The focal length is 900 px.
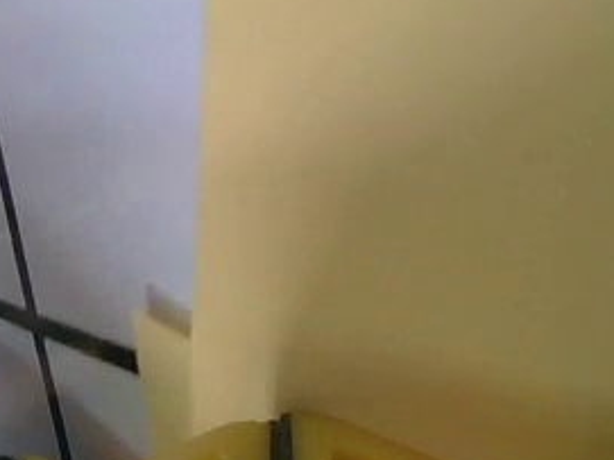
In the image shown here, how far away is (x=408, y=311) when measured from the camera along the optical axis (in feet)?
0.257

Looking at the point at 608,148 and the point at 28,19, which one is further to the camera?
the point at 28,19

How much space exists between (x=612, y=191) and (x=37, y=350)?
0.109 m

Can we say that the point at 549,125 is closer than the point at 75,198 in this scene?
Yes

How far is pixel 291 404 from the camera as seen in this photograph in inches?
3.78

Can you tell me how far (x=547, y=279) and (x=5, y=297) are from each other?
0.358ft

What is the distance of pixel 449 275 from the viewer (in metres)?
0.074

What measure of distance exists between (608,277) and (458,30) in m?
0.020

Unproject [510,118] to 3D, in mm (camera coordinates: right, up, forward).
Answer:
(15, 8, 64)

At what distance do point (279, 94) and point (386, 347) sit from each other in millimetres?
25

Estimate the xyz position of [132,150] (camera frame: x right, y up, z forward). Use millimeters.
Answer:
(-21, 10, 107)

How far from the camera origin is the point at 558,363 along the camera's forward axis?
69 mm

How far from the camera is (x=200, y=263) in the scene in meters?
0.102

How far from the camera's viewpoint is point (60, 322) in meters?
0.138

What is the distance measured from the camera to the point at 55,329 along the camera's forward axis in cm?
13.9

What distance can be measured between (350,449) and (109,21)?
5.5 centimetres

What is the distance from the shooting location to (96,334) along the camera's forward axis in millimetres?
129

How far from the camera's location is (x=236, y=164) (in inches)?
3.58

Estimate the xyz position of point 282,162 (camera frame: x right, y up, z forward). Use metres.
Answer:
(-0.002, 0.007, 0.085)

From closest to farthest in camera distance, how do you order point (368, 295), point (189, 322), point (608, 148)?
point (608, 148)
point (368, 295)
point (189, 322)

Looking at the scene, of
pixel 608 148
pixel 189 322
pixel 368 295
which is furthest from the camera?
pixel 189 322

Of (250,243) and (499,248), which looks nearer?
(499,248)
